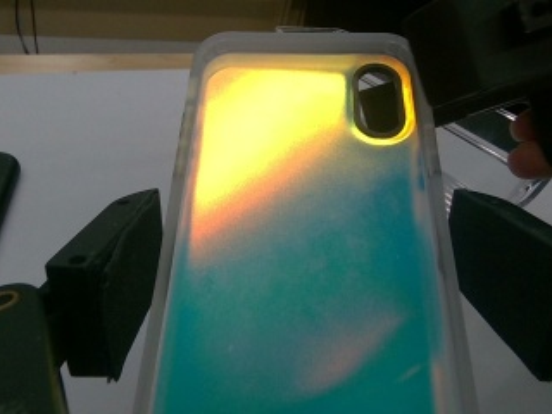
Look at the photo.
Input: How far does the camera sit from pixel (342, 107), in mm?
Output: 98 millimetres
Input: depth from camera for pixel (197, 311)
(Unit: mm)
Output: 76 millimetres
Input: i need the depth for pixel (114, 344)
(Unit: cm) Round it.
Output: 7 centimetres
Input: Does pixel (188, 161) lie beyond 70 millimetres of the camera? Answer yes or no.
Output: Yes
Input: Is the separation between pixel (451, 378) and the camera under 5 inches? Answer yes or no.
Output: Yes
